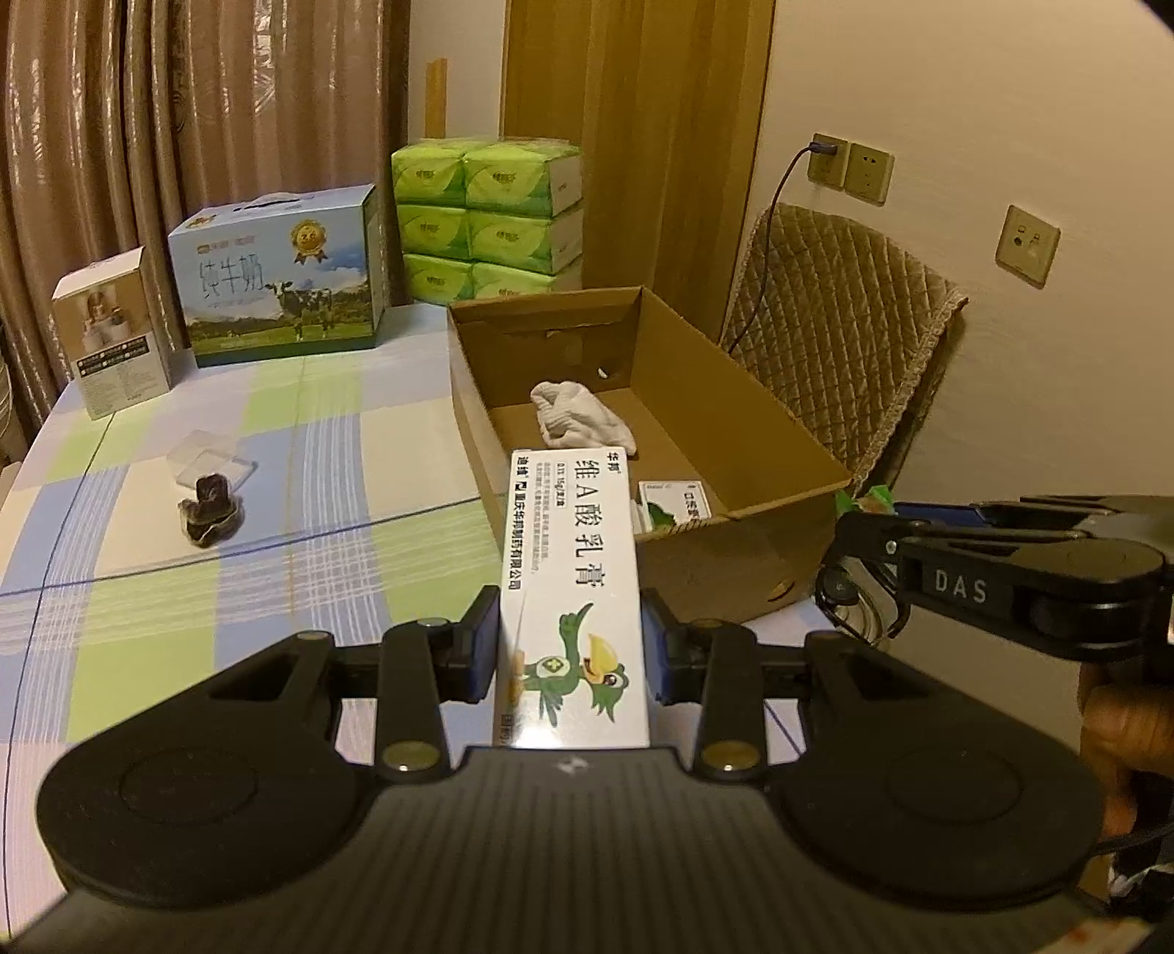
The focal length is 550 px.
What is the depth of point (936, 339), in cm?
61.2
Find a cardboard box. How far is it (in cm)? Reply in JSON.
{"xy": [569, 647], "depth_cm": 13.2}
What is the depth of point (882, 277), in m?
0.680
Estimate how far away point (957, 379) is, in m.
0.660
